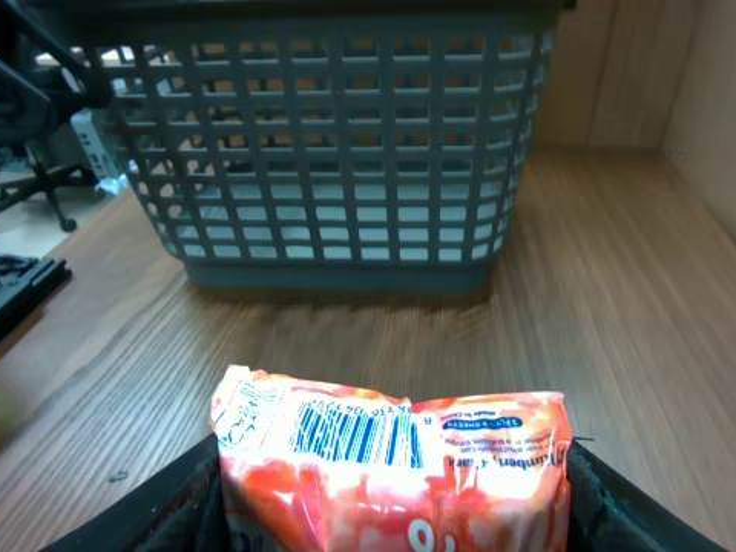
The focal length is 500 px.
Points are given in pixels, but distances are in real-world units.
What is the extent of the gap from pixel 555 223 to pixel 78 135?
2.833 meters

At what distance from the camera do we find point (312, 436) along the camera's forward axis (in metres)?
0.083

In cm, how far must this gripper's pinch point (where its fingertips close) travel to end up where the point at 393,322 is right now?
37.5

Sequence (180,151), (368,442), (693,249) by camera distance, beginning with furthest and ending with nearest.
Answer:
1. (693,249)
2. (180,151)
3. (368,442)

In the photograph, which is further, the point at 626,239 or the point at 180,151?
the point at 626,239

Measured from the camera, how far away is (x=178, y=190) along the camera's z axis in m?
0.454

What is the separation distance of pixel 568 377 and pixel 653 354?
0.084m

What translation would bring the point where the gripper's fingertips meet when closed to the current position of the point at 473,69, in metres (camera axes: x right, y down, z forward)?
(0.070, -0.179, 0.249)

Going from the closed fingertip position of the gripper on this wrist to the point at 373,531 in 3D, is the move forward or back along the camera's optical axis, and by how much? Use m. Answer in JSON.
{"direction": "back", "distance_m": 0.022}

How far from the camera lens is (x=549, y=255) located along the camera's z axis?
53.9 cm

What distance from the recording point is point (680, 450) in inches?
13.41

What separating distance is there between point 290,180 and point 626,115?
588 mm

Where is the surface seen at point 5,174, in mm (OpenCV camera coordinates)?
(-2400, -677, 3381)

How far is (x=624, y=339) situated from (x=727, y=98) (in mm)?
378

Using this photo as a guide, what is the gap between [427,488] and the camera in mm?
73

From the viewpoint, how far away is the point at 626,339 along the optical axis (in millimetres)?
431

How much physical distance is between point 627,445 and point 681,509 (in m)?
0.051

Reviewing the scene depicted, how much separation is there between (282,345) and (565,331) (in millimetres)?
256

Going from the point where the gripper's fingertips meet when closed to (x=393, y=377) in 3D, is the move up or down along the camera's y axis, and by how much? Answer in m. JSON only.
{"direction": "down", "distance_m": 0.050}

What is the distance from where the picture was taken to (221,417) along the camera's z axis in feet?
0.292

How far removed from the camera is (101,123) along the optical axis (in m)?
0.407

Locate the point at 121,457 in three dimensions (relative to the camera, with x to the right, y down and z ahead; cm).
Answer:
(-17.9, 13.3, 36.9)

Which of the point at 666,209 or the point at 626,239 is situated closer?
the point at 626,239

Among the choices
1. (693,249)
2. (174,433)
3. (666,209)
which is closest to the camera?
(174,433)

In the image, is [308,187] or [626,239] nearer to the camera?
[308,187]

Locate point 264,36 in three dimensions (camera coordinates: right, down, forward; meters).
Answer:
(-0.071, -0.166, 0.345)

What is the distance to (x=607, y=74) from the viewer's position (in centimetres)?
71.6
